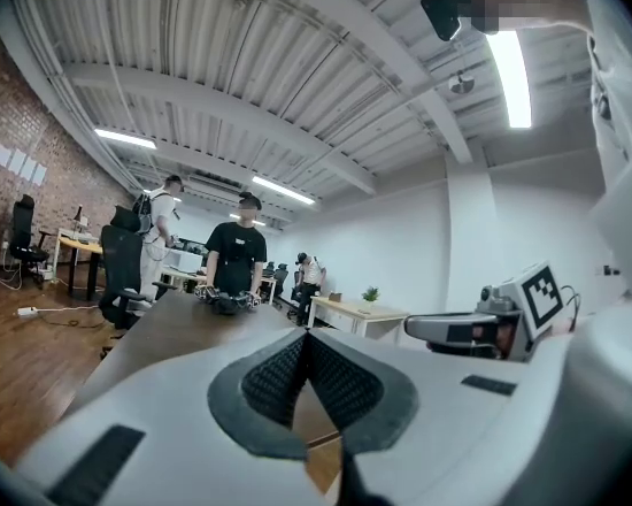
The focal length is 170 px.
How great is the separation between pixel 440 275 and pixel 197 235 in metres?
6.030

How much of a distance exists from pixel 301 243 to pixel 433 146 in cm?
364.0

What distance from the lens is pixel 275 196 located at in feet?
14.302

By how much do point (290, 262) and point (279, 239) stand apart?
1045mm

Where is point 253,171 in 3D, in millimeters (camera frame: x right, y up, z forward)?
(-1317, 1717, 3293)

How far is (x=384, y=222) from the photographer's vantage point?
108.29 inches

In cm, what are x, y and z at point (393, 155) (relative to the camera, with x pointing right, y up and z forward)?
(121.4, 147.1, 232.7)

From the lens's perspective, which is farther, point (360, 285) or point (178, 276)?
point (360, 285)

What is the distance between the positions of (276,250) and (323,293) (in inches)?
105.23

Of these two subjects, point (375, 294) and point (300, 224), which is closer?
point (375, 294)

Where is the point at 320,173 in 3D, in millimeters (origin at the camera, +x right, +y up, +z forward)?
(91, 1534, 3125)

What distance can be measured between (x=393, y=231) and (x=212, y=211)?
5.162 m

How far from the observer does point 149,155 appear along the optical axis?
251.9 centimetres

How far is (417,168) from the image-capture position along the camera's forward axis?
232.7 centimetres

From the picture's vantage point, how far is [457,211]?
171.2 centimetres

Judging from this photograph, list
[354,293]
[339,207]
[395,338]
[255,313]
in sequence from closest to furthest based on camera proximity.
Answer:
[255,313] < [395,338] < [354,293] < [339,207]

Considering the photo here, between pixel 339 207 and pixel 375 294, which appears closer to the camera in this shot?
pixel 375 294

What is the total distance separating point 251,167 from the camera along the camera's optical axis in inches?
124.00

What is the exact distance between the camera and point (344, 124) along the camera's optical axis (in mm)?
1874

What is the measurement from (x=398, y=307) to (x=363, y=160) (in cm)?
233.7

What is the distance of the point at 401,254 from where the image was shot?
96.15 inches

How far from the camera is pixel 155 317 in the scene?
538mm

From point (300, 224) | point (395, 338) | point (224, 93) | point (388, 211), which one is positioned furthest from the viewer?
point (300, 224)
